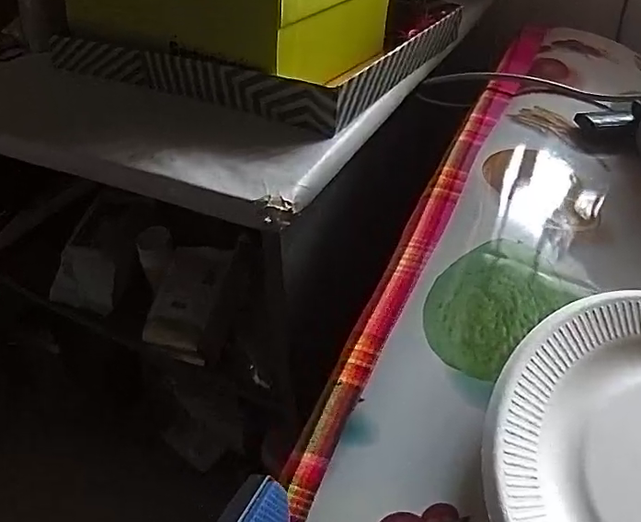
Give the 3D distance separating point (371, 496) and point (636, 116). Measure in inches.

~12.7 in.

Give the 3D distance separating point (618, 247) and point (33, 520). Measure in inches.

~35.0 in.

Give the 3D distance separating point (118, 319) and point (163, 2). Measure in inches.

~13.6 in.

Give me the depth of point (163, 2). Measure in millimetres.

~377 mm.

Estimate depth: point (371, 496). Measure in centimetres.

~19.2 cm.

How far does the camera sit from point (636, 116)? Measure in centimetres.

~35.1 cm.

